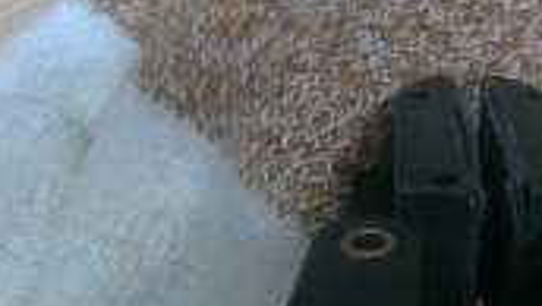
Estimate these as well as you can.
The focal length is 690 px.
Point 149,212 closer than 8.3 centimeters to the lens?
no
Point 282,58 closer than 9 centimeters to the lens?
no
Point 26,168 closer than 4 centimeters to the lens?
no
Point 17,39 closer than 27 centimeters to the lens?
yes
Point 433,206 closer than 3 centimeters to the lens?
no
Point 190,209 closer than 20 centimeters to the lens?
yes
